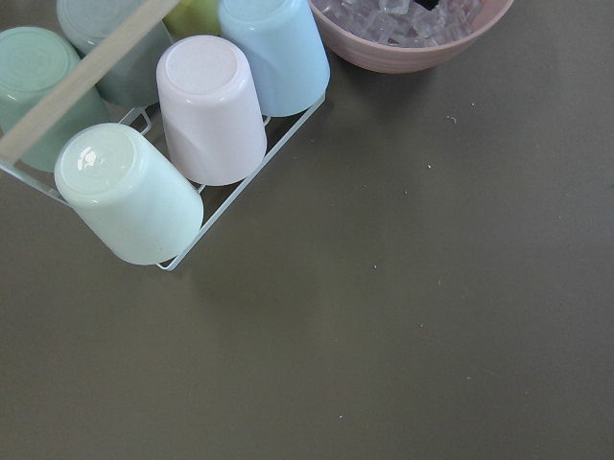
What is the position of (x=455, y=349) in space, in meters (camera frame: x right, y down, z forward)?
(0.133, 0.105, 0.401)

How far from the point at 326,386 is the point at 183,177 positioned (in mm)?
218

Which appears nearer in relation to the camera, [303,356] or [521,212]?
[303,356]

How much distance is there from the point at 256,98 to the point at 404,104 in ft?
0.636

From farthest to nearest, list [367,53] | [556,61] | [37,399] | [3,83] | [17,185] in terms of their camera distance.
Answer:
[556,61], [17,185], [37,399], [367,53], [3,83]

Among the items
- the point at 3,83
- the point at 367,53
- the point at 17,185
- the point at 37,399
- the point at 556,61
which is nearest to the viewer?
the point at 3,83

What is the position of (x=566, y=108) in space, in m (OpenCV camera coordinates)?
(0.259, -0.124, 0.445)

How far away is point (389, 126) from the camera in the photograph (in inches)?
17.38

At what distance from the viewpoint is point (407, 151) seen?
0.436 m

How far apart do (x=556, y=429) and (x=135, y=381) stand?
372 mm

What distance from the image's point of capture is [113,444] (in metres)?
0.384

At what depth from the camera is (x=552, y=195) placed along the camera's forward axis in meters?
0.428

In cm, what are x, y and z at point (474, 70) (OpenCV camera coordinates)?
(17.0, -16.5, 45.3)

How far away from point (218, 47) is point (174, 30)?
0.304 feet

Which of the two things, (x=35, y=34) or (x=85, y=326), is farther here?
(x=85, y=326)

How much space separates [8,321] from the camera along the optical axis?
0.403m

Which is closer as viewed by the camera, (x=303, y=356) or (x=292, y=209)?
(x=303, y=356)

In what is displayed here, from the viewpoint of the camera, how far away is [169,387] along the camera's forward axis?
39.4 cm

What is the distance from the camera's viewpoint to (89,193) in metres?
0.257

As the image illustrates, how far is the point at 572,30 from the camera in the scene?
46.2 cm

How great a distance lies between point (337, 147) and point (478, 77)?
6.40 inches

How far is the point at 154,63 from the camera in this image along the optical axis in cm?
32.1

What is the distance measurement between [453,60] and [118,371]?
0.440m
